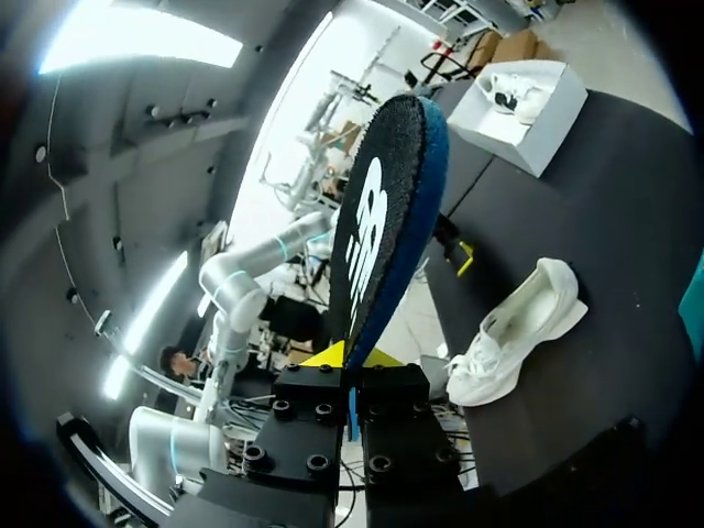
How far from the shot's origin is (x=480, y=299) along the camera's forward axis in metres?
0.42

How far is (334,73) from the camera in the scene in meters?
1.21

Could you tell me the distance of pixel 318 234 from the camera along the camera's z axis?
2.493 ft

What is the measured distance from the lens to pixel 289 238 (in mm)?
707

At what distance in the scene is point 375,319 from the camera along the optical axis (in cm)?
7.0

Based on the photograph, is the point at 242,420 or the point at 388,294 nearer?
the point at 388,294

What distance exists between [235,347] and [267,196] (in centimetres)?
476.9

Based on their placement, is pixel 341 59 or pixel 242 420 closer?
pixel 242 420

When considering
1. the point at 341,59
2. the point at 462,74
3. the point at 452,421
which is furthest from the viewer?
the point at 341,59

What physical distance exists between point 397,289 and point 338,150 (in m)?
4.58

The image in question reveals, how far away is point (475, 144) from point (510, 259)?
16.70 inches

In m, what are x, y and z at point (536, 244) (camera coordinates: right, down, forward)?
(0.335, -0.027, 0.332)

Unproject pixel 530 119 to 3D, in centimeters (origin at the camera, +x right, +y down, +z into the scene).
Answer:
(42.6, -33.7, 36.1)

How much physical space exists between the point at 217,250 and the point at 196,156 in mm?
2243

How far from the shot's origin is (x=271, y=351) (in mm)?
3928

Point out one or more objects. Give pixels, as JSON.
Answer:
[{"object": "insole", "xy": [378, 220]}]

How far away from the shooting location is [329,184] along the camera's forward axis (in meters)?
4.35

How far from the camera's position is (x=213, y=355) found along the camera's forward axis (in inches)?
26.12
